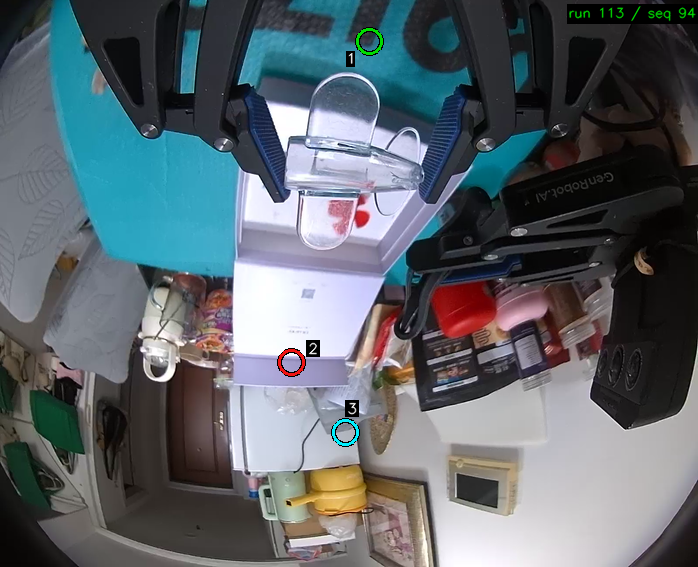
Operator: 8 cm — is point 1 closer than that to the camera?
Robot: Nope.
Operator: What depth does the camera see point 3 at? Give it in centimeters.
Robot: 94.0 cm.
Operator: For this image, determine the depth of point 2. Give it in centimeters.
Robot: 48.2 cm.
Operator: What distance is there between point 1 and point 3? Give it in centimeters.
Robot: 115.3 cm.
